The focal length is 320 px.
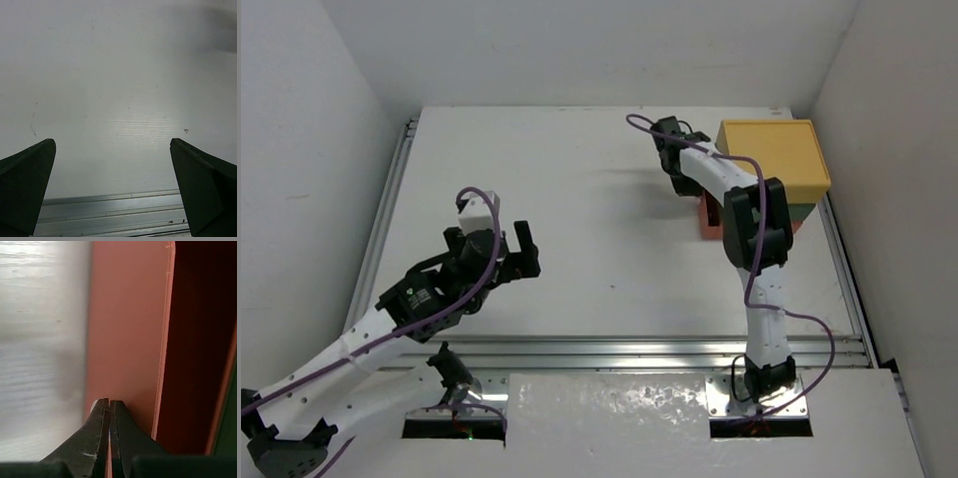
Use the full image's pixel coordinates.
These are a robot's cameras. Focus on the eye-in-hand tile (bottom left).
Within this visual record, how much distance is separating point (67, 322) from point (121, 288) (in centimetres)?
4.6

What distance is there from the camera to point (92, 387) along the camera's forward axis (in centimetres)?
17.9

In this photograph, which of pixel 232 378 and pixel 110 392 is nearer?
pixel 232 378

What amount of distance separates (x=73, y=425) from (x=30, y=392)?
0.04m

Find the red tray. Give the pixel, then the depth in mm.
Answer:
(125,320), 139 mm

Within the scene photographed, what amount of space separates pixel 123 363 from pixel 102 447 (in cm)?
5.9

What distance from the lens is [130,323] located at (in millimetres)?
136

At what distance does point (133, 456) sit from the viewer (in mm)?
83

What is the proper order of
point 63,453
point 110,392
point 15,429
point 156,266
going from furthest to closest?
point 15,429, point 110,392, point 156,266, point 63,453

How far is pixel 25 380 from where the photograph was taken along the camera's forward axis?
0.17 meters

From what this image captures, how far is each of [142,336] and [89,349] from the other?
0.182ft

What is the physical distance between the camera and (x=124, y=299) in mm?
138

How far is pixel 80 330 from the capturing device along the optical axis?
0.586 feet

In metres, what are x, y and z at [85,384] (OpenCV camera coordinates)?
(-0.020, 0.015, 0.193)

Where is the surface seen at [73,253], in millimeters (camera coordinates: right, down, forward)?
(-22, -53, 160)

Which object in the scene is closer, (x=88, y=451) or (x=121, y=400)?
(x=88, y=451)

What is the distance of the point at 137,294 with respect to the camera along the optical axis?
0.13 m

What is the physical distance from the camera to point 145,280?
12.4cm
